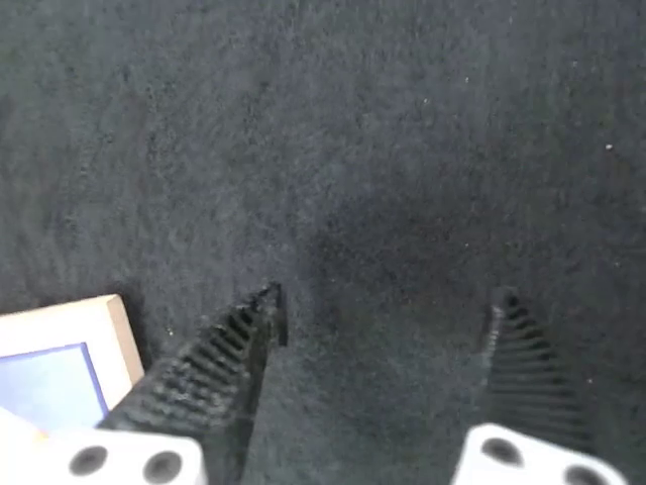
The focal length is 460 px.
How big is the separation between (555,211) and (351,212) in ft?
0.187

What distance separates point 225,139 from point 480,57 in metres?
0.073

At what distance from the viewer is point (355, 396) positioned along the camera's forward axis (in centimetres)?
14.3

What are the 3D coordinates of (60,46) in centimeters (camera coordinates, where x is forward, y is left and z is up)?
(12.8, 7.1, 5.2)

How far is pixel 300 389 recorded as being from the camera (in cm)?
14.4

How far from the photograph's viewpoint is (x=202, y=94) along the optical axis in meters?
0.129

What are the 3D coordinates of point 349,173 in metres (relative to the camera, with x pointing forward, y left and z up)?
(0.131, -0.009, 0.018)

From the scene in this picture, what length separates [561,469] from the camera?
7.0 cm

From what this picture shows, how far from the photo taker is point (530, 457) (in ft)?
0.239

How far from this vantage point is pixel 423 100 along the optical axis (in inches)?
4.96

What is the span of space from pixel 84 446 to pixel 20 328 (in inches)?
3.15

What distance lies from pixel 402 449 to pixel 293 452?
0.035 m

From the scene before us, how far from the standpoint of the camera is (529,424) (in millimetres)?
81

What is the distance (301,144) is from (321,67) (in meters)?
0.022

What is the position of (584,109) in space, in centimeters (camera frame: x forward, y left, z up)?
(12.4, -7.2, 3.4)

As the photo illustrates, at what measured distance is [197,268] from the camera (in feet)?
0.456

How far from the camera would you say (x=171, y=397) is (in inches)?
3.50

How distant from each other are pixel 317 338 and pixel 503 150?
0.076 m
